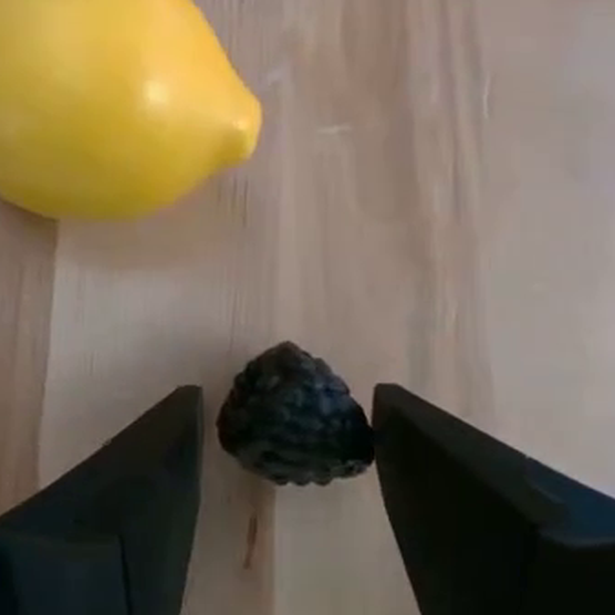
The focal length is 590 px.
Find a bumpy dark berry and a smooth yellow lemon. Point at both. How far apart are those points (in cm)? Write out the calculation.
Bumpy dark berry: at (294, 416), depth ~ 9.7 cm
Smooth yellow lemon: at (68, 90), depth ~ 8.5 cm
Difference in the image plane ~ 6.0 cm
Depth difference = 9.7 - 8.5 = 1.2 cm
Total distance = sqrt(difference in the image plane**2 + depth difference**2) = sqrt(6.0**2 + 1.2**2) = 6.1 cm
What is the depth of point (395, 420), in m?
0.092
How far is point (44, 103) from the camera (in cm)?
8.6
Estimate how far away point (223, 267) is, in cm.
11.8
